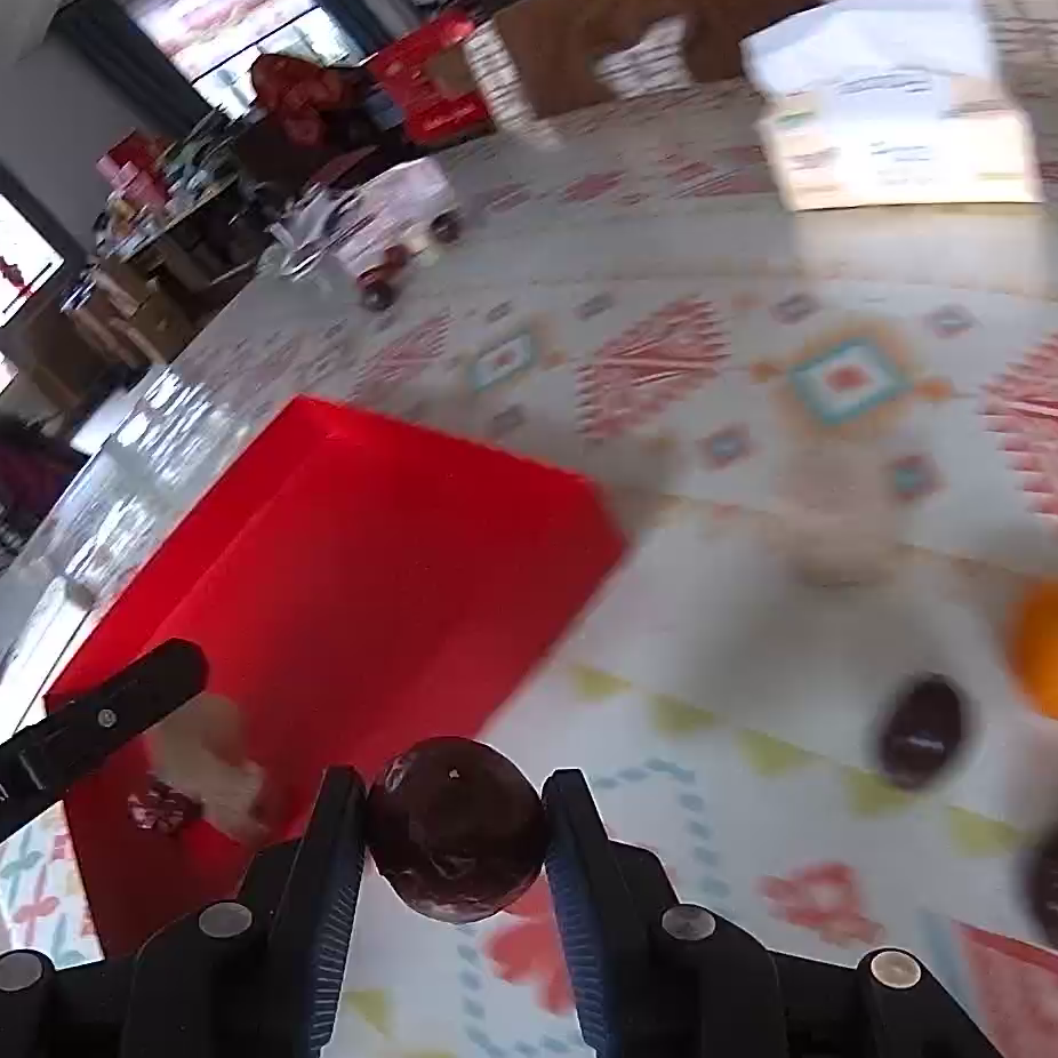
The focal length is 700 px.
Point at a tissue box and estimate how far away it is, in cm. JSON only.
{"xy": [898, 133], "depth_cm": 22.4}
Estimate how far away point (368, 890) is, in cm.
21.5
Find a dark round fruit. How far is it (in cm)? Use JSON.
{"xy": [454, 824], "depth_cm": 10.4}
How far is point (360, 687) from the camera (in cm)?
27.0
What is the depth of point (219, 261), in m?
3.912
